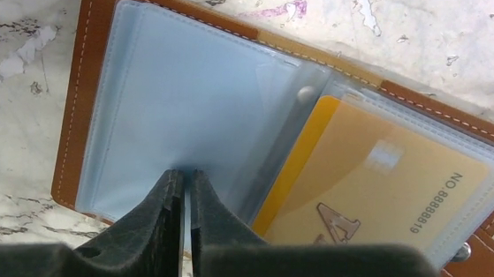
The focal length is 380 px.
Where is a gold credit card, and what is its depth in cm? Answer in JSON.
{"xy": [374, 185], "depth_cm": 12.6}
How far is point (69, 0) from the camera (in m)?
0.136
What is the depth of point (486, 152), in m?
0.118
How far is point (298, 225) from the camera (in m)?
0.136
